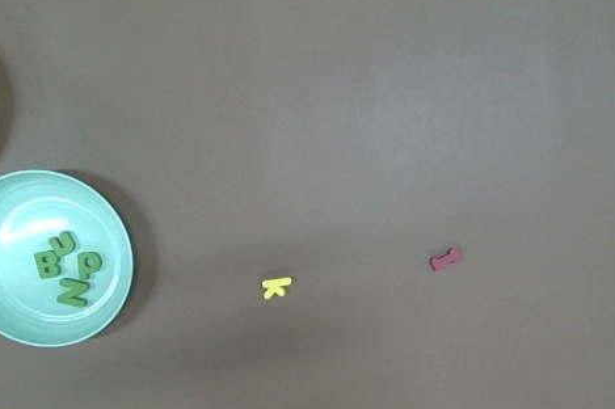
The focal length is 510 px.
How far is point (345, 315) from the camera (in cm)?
60.3
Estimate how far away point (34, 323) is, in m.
0.58
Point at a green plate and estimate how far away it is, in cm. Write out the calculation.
Pixel: (41, 244)
Opposite edges: (41, 171), (41, 345)
Span in pixels = 345 - 171 = 174 px
Actual span: about 19.7 cm
Distance from the camera = focal length * actual span / span in pixels = 510 * 19.7 / 174 = 57.7 cm
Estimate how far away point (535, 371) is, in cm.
62.0
